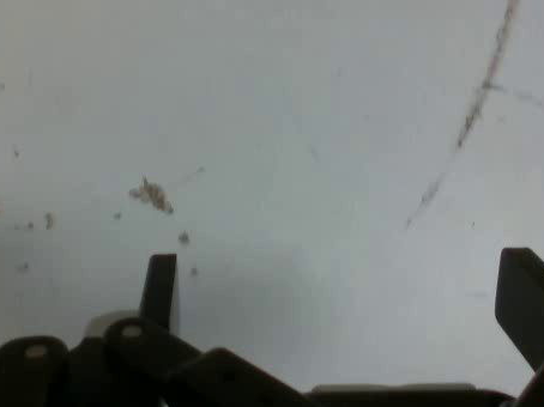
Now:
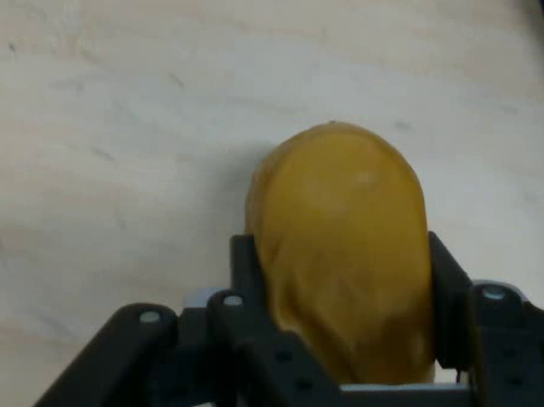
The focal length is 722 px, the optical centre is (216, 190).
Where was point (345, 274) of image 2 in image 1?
out of view
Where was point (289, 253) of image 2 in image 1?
out of view
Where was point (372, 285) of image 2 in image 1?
out of view
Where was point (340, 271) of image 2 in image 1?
out of view
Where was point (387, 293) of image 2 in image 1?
out of view
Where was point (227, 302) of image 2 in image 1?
on the gripper
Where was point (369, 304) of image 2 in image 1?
out of view
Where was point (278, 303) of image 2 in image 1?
out of view
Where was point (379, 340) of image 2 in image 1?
out of view
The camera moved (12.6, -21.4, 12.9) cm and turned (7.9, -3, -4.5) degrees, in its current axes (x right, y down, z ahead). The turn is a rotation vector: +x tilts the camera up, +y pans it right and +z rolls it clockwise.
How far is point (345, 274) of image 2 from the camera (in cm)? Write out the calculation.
Same point in image 1: out of view, so can't triangulate
Depth ~ 16.6 cm
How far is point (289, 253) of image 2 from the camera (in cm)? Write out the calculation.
Same point in image 1: out of view, so can't triangulate
Depth ~ 16.9 cm
